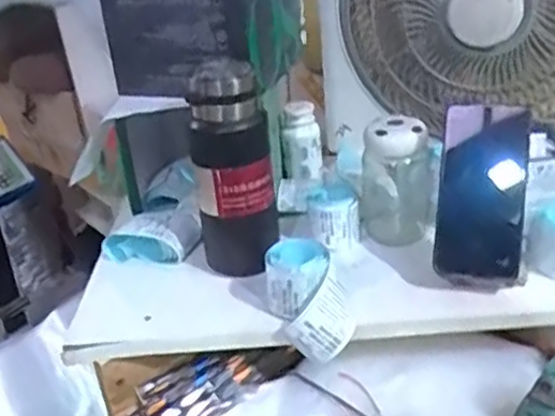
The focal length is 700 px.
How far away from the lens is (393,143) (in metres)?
0.706

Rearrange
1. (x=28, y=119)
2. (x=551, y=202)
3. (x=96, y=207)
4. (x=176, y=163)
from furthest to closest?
(x=96, y=207) → (x=28, y=119) → (x=176, y=163) → (x=551, y=202)

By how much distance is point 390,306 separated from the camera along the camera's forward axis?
2.197 ft

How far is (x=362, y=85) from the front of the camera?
2.832ft

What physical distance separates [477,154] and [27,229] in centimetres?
140.4

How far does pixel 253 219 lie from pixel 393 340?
0.181 m

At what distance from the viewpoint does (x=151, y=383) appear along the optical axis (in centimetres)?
68.3

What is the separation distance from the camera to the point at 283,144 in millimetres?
857

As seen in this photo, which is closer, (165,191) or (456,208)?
(456,208)

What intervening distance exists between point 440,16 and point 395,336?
34.8 cm

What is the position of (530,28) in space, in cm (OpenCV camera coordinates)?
(27.5, -19.5, 76.7)

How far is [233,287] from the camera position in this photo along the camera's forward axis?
2.349ft

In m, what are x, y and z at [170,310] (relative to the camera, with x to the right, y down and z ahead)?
(-0.118, 0.112, 0.762)

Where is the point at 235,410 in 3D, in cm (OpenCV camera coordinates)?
(-3.9, 19.0, 65.5)

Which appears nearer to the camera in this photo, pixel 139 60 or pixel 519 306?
pixel 519 306

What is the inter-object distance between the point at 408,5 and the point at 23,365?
826 mm

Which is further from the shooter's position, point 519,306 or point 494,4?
point 494,4

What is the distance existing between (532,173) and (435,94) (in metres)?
0.187

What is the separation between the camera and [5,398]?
45.93 inches

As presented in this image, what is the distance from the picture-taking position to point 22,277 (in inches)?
75.05

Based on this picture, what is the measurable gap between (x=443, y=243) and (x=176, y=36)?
342mm

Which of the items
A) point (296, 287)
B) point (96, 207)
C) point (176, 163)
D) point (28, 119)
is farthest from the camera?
point (96, 207)

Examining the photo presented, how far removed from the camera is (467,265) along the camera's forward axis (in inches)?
25.97
